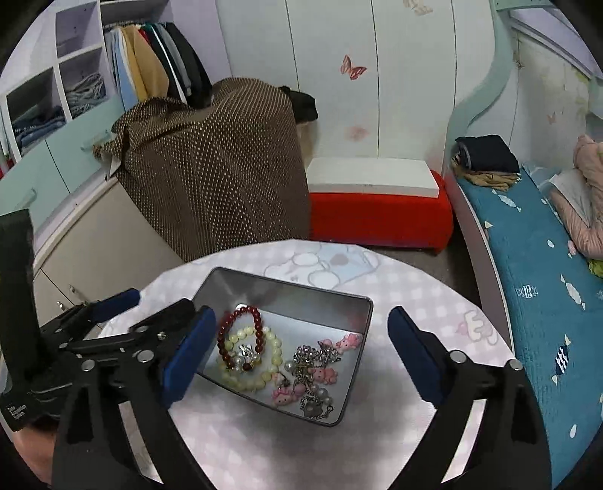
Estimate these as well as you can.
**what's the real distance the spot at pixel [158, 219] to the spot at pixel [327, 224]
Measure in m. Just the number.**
0.754

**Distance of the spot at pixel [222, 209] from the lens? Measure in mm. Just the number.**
593

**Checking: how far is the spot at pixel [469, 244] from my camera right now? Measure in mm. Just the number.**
754

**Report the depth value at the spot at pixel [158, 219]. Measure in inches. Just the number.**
30.8

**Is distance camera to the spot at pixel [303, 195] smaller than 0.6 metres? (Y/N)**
N

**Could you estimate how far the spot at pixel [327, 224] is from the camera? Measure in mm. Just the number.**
1106

